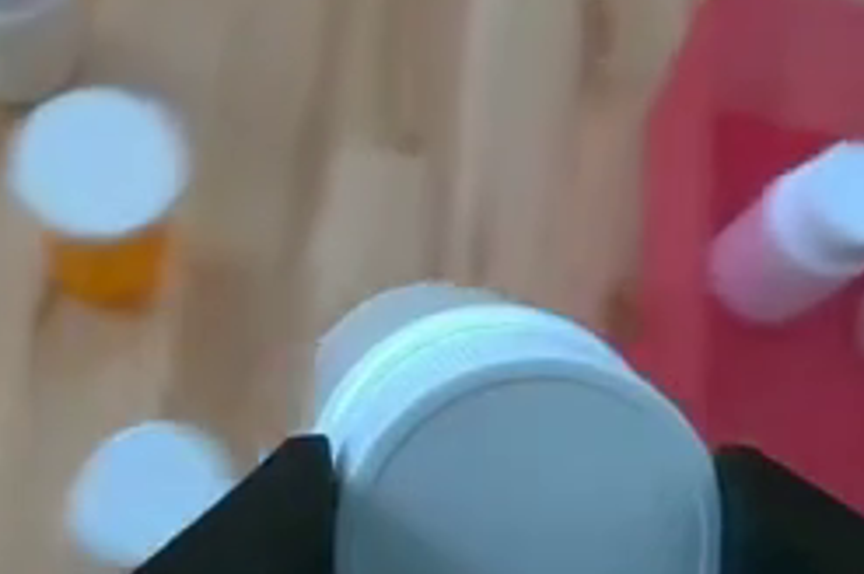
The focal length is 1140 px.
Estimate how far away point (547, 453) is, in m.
0.098
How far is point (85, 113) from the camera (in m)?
0.311
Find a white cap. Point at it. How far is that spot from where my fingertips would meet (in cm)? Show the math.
Where the fingertips would meet: at (539, 509), depth ≈ 11.0 cm
White cap: at (96, 159), depth ≈ 30.6 cm
Ahead = object depth - fingertip depth = 30.6 - 11.0 = 19.6 cm
Right of the fingertips ≈ -10.2 cm
Down from the fingertips ≈ -6.0 cm
Straight-line distance = sqrt(ahead^2 + right^2 + down^2) = sqrt(19.6^2 + (-10.2)^2 + (-6.0)^2) = 22.9 cm
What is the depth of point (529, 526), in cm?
9.8
